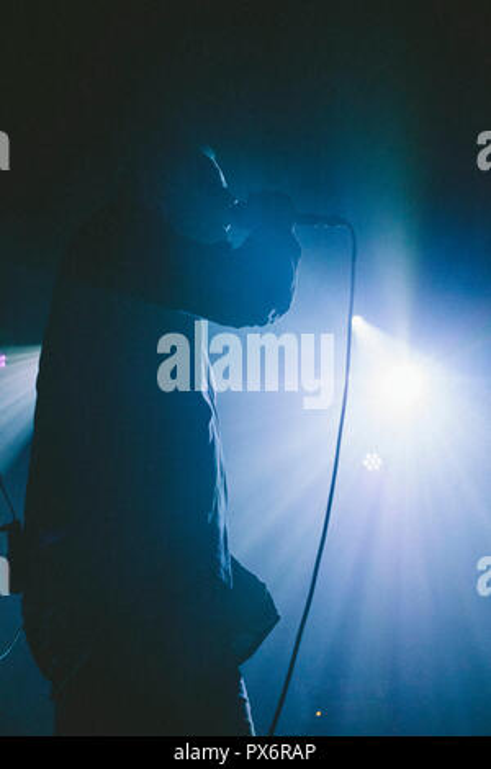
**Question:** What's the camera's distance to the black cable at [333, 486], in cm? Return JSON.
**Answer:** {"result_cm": 147.1}

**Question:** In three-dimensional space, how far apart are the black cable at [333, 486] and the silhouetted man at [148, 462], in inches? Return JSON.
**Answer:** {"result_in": 20.5}

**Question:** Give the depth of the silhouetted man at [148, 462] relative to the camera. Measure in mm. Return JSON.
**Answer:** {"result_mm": 1108}

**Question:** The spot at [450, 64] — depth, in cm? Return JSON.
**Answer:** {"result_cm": 172.4}

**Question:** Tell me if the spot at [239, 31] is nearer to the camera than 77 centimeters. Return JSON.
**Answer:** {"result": false}

